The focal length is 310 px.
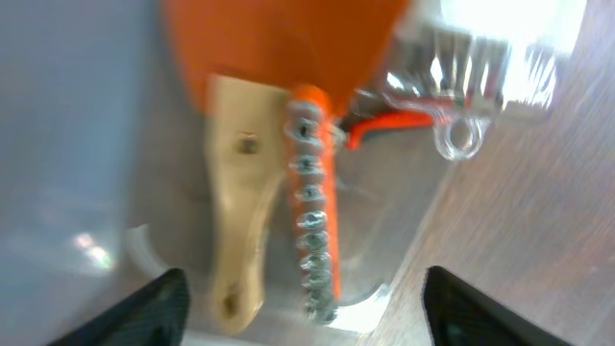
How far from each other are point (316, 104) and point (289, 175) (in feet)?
0.108

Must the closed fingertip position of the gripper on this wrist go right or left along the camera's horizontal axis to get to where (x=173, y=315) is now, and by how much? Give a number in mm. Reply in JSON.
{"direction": "left", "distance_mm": 36}

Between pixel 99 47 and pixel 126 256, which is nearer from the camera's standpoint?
pixel 99 47

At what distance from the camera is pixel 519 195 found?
179 mm

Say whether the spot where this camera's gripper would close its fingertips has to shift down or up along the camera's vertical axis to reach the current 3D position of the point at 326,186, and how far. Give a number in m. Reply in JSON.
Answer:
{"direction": "up", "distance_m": 0.028}

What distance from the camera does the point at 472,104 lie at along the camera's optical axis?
0.379 ft

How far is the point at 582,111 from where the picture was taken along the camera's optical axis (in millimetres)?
165

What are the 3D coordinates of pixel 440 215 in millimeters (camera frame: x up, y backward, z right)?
(-24, -181, 77)

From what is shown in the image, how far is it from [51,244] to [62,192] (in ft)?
0.113

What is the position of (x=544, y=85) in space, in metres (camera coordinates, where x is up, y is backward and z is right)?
(0.033, -0.115, 0.088)

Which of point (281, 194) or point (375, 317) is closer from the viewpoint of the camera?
point (281, 194)

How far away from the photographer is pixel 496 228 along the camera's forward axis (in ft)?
0.610

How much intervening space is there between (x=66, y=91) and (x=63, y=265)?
0.333 feet

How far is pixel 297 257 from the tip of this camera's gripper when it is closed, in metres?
0.092

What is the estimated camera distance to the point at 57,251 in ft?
0.582

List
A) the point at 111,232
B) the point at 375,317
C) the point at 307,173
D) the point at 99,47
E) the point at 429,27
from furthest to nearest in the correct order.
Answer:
the point at 375,317 → the point at 111,232 → the point at 99,47 → the point at 307,173 → the point at 429,27

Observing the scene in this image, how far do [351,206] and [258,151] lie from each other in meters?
0.069

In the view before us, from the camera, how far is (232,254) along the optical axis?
153 millimetres

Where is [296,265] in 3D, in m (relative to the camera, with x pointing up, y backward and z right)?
(-0.055, -0.187, -0.007)

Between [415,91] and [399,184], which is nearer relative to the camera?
[415,91]

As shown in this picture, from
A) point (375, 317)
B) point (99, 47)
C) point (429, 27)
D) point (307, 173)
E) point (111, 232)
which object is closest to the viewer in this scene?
point (429, 27)

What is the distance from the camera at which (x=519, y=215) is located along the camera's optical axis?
184mm

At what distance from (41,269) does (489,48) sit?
0.250 m

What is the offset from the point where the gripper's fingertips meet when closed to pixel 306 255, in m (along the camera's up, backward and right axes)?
(-0.003, -0.048, 0.000)

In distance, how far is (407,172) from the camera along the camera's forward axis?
17.2cm

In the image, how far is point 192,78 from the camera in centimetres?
13.9

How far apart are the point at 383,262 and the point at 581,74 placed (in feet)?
0.476
